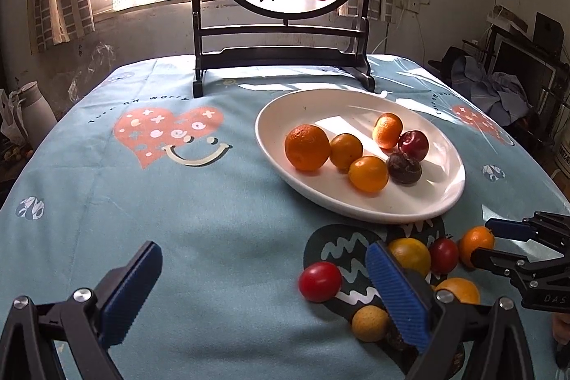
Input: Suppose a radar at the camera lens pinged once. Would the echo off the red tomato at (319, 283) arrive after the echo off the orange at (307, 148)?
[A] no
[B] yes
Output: [A]
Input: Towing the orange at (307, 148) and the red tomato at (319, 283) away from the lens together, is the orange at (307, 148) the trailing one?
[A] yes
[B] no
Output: [B]
